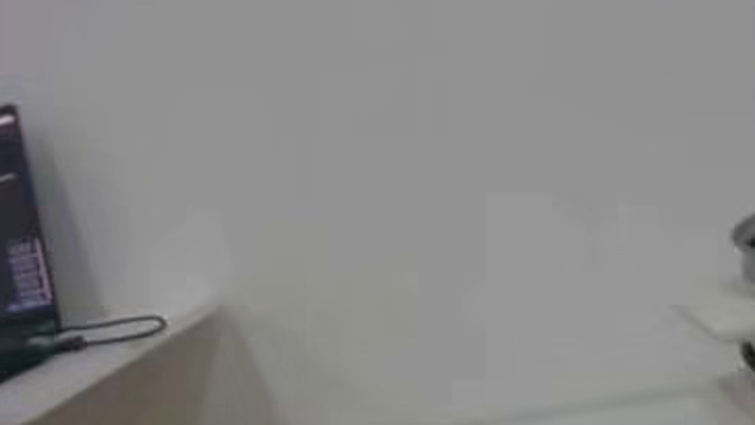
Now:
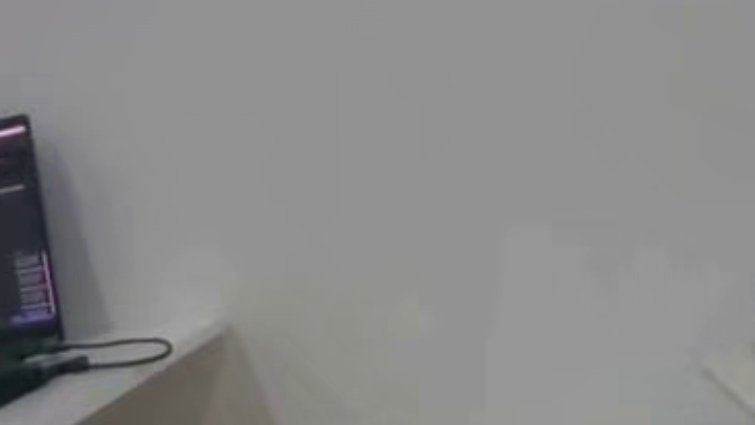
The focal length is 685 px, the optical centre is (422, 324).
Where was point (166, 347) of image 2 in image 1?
[160, 323]
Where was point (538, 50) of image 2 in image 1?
[514, 19]
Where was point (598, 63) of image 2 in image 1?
[574, 29]
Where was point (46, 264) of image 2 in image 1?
[40, 251]
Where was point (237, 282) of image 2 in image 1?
[228, 262]
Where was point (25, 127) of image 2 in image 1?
[13, 117]
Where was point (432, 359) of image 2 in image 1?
[423, 329]
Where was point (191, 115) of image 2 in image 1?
[177, 98]
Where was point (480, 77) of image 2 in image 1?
[458, 48]
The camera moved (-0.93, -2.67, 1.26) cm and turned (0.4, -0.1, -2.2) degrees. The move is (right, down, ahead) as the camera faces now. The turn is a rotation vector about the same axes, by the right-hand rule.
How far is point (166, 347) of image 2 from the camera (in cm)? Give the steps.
In image 1: (160, 323)
Lens distortion: small
Without the rotation = (160, 323) rotated by (-0.4, 0.1, 2.2) degrees = (162, 318)
Shift in y = 318 - 347 = -29 px
Pixels from centre = 318 - 324 = -6 px
Depth = (focal length · move down - pixels from centre · move ahead) / shift = (685 · (-2.67) - (-6) · 1.26) / (-29) = (-1828.95 - (-7.56)) / (-29) = -1821.39 / (-29) = 62.8 cm
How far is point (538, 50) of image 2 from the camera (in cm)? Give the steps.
In image 1: (514, 19)
Lens distortion: small
Without the rotation = (514, 19) rotated by (-0.4, 0.1, 2.2) degrees = (526, 28)
Shift in y = 28 - 50 = -22 px
Pixels from centre = 28 - 324 = -296 px
Depth = (focal length · move down - pixels from centre · move ahead) / shift = (685 · (-2.67) - (-296) · 1.26) / (-22) = (-1828.95 - (-372.96)) / (-22) = -1455.99 / (-22) = 66.2 cm
